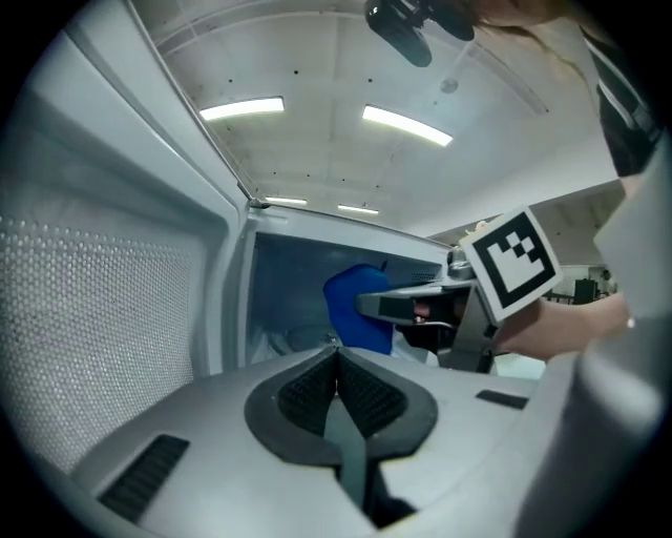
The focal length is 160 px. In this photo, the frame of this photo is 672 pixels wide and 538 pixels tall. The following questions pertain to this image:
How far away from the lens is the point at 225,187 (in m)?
0.095

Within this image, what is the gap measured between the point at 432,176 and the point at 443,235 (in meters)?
1.603

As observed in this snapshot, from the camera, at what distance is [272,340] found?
26.2 centimetres

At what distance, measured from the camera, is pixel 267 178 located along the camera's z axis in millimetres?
4605

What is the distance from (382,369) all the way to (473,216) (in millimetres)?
3838

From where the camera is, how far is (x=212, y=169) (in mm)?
75

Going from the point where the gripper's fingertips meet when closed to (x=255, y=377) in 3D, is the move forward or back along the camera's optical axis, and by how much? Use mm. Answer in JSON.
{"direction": "back", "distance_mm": 48}

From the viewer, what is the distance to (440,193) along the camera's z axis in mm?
3349

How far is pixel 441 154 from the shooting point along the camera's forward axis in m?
2.645

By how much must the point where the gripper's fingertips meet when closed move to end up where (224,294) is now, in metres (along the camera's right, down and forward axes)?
(-0.105, -0.031, 0.010)

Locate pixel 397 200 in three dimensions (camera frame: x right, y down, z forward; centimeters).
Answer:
(212.4, -240.1, 504.1)

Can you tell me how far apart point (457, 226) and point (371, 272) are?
3.962m

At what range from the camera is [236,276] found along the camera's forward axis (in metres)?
0.146

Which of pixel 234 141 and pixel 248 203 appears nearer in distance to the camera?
pixel 248 203

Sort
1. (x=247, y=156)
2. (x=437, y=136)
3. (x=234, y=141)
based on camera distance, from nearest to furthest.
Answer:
(x=437, y=136), (x=234, y=141), (x=247, y=156)

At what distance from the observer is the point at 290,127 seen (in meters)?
2.604

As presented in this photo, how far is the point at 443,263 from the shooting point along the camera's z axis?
238 millimetres

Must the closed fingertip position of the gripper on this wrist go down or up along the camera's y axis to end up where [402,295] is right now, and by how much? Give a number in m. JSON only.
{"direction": "up", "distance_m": 0.029}

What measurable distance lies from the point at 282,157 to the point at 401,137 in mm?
2961

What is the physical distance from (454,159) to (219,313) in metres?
4.391

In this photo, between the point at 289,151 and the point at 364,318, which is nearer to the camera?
the point at 364,318

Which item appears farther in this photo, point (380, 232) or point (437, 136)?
point (437, 136)

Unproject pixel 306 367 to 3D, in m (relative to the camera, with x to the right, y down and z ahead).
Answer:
(-0.016, 0.053, 0.077)

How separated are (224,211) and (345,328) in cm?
17.8

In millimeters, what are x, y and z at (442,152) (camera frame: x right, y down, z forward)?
(2286, -2506, 2569)

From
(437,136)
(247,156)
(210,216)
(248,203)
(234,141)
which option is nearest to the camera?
(210,216)

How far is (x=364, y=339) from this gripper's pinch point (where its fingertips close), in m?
0.080
